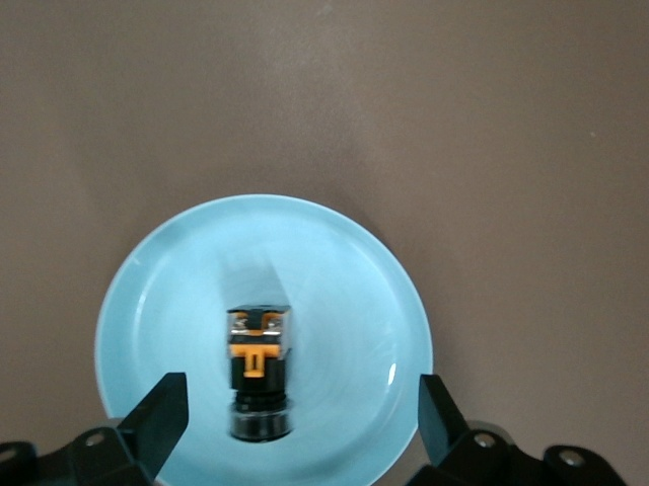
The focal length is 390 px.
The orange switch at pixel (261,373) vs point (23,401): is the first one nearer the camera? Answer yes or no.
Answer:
yes
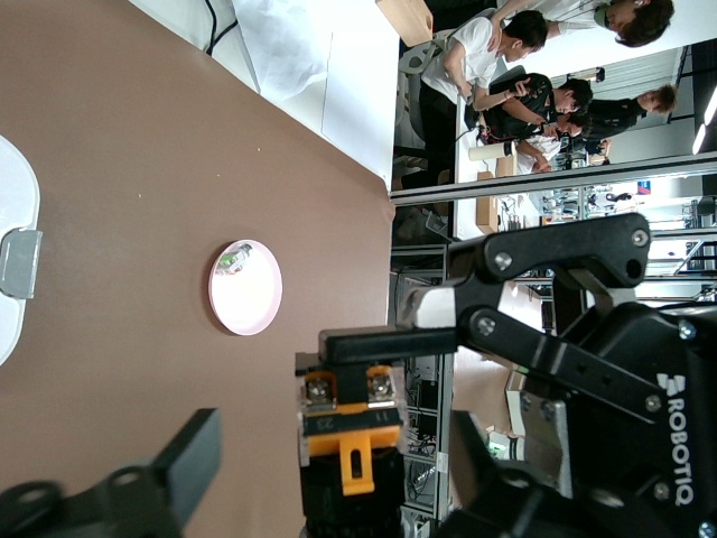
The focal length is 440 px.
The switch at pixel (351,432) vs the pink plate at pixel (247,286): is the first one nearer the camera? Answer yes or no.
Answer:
yes
